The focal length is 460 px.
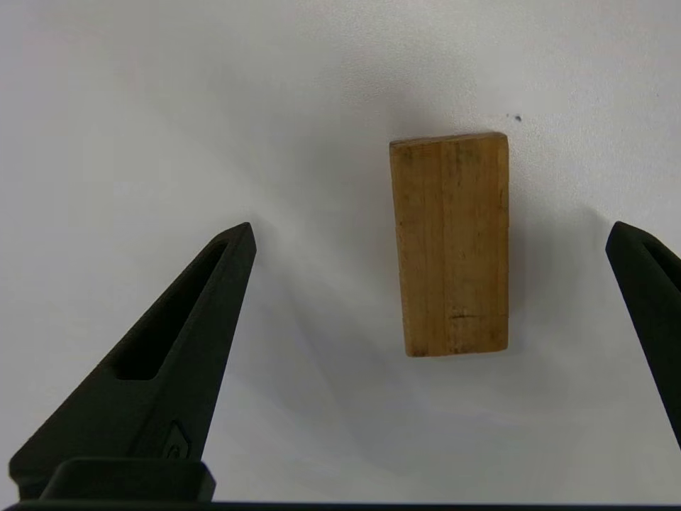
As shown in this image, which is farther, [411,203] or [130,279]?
[130,279]

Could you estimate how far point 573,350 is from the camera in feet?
0.481

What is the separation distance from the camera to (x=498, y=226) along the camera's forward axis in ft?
0.395

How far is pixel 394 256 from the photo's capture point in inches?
5.61

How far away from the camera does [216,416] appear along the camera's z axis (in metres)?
0.162

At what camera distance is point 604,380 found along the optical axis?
149 millimetres

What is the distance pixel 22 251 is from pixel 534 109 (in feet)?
0.527

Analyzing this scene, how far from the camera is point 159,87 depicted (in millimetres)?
135

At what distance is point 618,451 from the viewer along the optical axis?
0.156m

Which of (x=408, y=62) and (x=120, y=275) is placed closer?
(x=408, y=62)

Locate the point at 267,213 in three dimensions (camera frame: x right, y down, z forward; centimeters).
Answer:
(-2.2, -1.3, 14.2)

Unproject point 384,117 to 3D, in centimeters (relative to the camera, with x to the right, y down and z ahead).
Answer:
(1.3, -4.0, 13.2)

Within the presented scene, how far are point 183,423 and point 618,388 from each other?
0.141 meters

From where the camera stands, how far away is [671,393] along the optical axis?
8.8 cm

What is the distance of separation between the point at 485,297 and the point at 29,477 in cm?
10.5

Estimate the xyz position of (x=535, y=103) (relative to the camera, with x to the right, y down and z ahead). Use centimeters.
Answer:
(5.6, -4.4, 12.7)

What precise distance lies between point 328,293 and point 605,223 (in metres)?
0.090

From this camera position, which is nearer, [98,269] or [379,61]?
[379,61]

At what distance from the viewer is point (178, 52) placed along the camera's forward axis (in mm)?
132

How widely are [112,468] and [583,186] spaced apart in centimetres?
13.4

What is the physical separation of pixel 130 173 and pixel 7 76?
4.0cm
